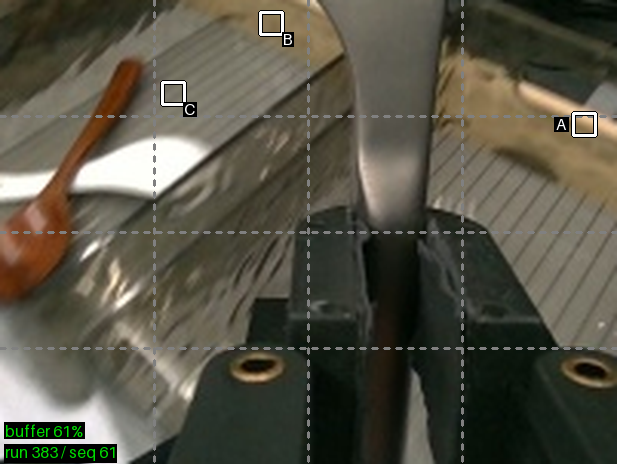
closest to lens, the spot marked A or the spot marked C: the spot marked A
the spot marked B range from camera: 16.8 inches
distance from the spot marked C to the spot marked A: 9.1 inches
